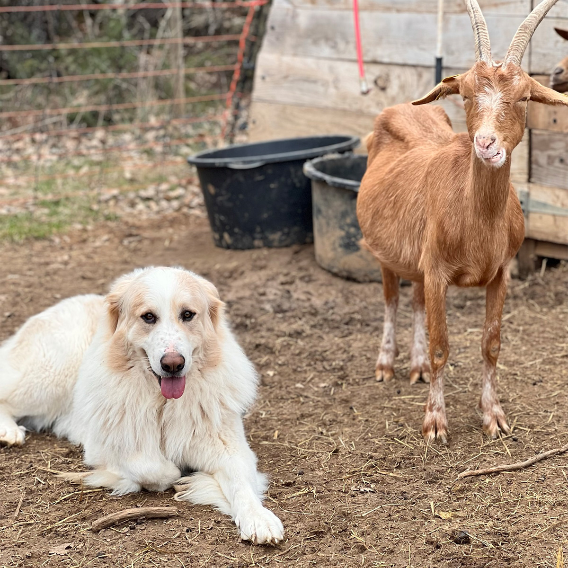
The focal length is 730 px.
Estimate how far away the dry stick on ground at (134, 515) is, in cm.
304.9
